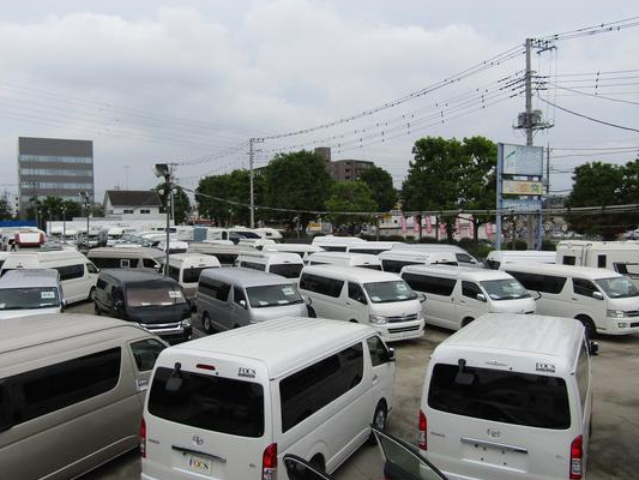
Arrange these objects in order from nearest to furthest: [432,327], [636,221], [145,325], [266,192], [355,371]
[355,371] → [145,325] → [432,327] → [636,221] → [266,192]

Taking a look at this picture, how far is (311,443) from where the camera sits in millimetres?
5265

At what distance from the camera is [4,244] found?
46.5m

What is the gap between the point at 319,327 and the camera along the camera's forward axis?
22.4 feet

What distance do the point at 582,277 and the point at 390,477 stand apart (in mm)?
13183

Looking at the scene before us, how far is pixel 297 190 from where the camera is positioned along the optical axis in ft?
174

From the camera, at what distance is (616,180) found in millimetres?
36133

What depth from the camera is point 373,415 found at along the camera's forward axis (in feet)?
23.4

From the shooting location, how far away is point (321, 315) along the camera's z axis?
1533 centimetres

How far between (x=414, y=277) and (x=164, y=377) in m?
12.7

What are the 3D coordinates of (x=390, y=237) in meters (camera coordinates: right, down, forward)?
(7.73, -0.32, 55.49)

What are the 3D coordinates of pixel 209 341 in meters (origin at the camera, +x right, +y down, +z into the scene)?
(-1.23, 1.13, 5.53)

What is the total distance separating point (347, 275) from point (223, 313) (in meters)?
3.66

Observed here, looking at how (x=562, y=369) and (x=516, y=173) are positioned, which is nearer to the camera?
(x=562, y=369)

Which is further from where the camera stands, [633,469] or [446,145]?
[446,145]

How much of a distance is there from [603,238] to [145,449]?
135 ft

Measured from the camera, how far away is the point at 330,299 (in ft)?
49.0

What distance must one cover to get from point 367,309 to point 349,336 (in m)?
6.82

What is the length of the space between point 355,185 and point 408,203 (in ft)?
43.4

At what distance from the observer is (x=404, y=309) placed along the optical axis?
1348cm

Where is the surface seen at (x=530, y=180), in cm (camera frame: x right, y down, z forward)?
(1205, -340, 2934)

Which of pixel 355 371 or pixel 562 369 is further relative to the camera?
pixel 355 371

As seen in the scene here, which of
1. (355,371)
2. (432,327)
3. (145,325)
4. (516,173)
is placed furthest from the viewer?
(516,173)
